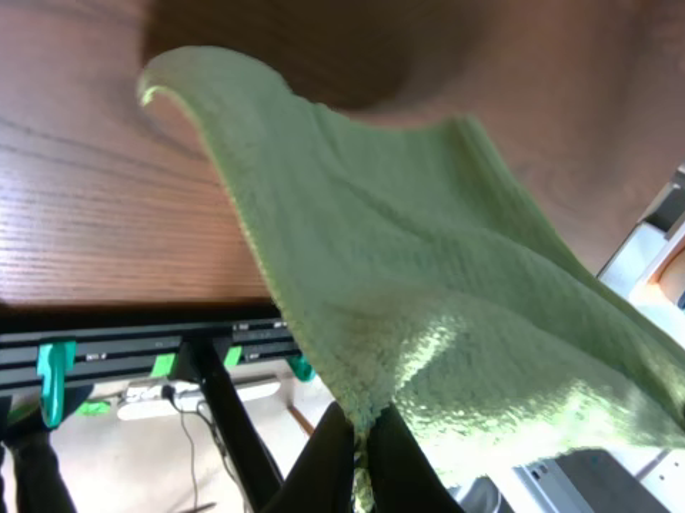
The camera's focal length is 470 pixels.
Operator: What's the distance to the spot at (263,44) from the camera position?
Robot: The spot at (263,44) sits about 299 millimetres away.
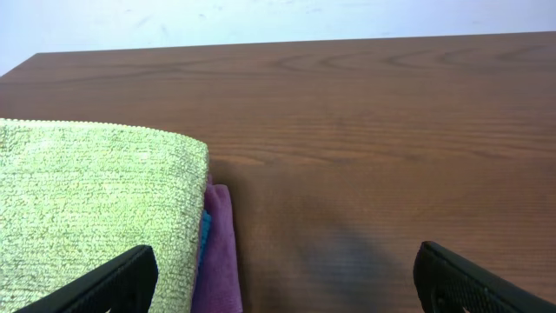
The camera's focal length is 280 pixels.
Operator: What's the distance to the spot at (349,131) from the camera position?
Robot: The spot at (349,131) sits about 360 millimetres away.
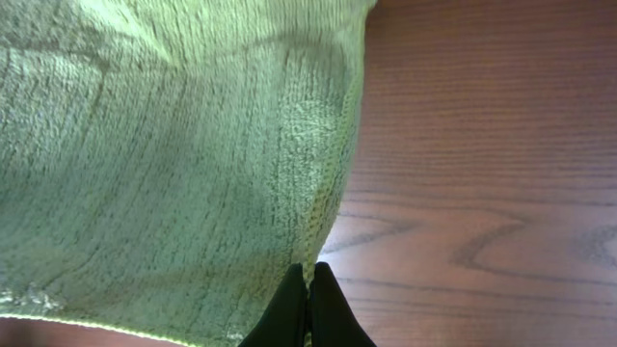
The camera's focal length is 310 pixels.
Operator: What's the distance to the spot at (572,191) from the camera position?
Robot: The spot at (572,191) sits about 231 millimetres away.
